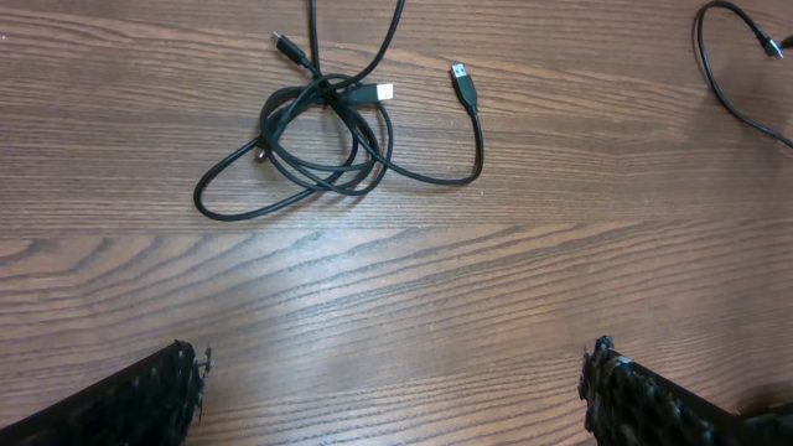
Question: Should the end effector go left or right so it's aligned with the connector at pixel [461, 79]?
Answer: For the connector at pixel [461, 79], it's right.

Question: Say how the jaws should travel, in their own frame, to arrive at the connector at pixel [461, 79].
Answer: Shift 5.9 cm right, 2.8 cm up and 32.0 cm forward.

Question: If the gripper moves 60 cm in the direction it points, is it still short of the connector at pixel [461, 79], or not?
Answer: Nope.

